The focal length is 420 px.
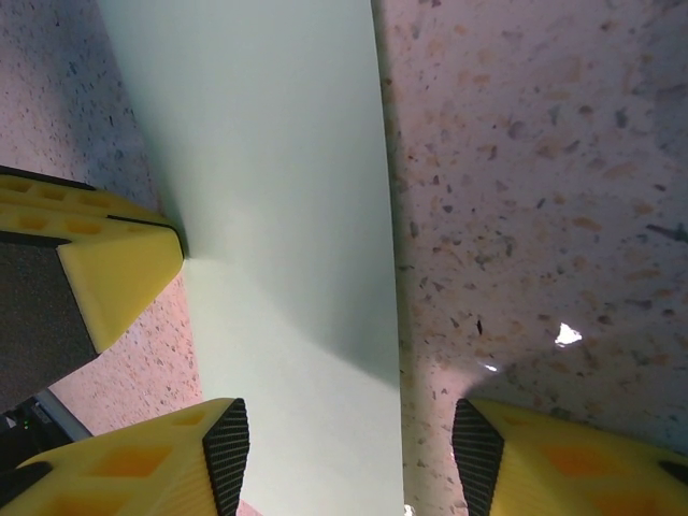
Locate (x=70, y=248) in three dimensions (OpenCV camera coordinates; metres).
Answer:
(-0.070, -0.003, 0.106)

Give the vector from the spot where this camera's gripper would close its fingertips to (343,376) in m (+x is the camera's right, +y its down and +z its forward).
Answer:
(-0.002, -0.003, 0.022)

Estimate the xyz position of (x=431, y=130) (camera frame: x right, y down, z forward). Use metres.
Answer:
(0.016, -0.024, 0.077)

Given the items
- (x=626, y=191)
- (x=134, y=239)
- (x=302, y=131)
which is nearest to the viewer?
(x=626, y=191)

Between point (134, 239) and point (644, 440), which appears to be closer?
point (644, 440)

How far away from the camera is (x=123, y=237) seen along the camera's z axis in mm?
121

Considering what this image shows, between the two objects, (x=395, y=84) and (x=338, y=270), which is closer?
(x=395, y=84)

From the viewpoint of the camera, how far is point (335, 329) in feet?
0.363

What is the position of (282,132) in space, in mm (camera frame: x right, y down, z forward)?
(-15, -31, 101)

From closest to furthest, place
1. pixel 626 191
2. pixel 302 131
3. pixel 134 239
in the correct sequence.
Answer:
pixel 626 191 → pixel 302 131 → pixel 134 239

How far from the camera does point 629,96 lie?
0.189 feet

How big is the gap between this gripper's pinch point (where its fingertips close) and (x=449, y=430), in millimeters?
23

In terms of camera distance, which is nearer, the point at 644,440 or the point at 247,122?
the point at 644,440

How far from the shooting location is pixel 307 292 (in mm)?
113

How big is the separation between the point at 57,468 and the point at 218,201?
81 mm

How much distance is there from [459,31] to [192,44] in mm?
76

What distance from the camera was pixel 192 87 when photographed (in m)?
0.117

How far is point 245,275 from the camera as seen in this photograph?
12.9 cm

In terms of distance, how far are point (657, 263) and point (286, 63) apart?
0.265 ft

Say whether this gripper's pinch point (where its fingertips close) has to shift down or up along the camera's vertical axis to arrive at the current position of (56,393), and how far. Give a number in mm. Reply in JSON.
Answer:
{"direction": "down", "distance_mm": 84}

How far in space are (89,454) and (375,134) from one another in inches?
2.95

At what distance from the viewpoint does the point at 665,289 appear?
0.203 ft

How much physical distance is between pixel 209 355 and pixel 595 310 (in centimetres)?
13.3

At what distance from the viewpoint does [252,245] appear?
0.122 m

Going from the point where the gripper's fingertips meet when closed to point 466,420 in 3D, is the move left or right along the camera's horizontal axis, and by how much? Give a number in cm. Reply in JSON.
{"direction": "right", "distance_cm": 2.3}

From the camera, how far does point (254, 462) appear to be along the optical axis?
0.542 feet

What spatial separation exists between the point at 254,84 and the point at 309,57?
1.9cm
